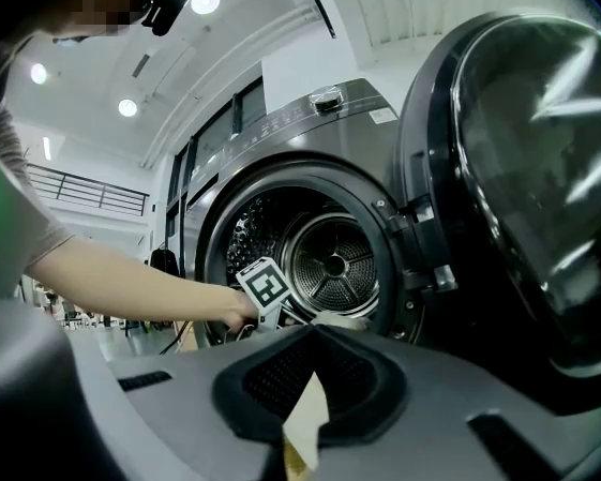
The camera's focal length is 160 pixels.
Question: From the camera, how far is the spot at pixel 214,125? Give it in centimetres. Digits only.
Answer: 321.3

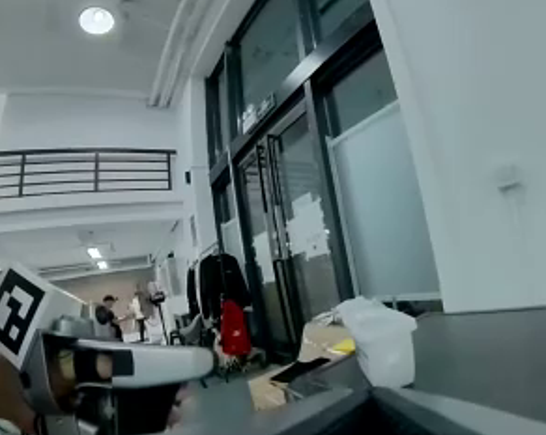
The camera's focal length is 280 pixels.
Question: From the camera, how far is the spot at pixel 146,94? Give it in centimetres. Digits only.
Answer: 540.9

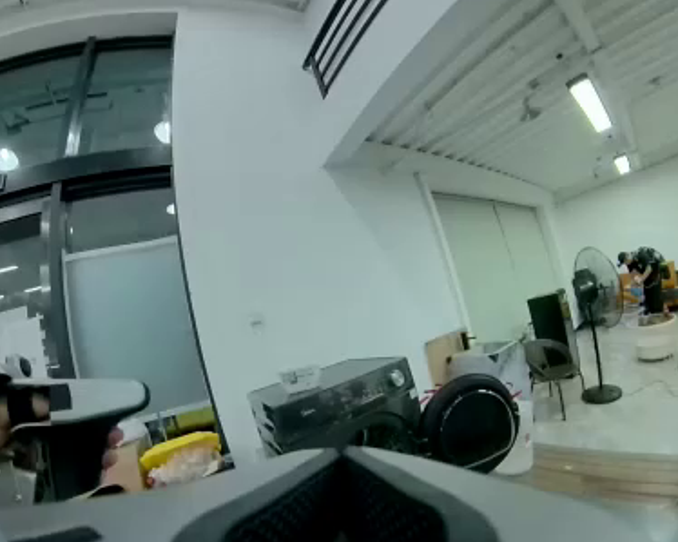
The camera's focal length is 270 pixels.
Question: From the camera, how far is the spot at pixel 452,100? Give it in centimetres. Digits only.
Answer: 213.6

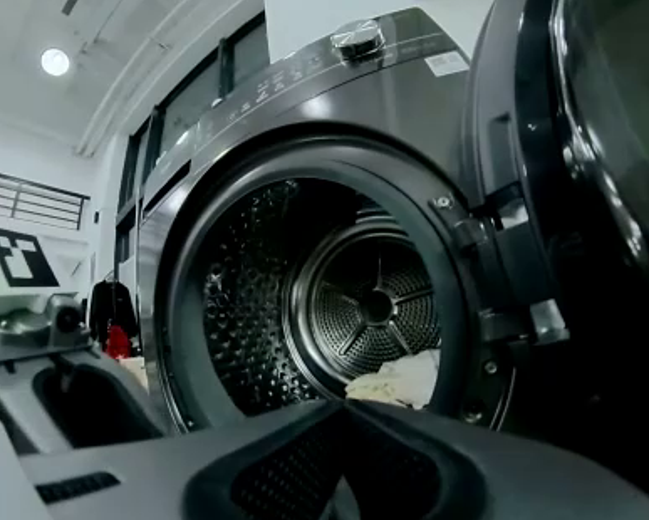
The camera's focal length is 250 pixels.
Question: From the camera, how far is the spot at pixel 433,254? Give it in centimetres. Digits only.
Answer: 20.4

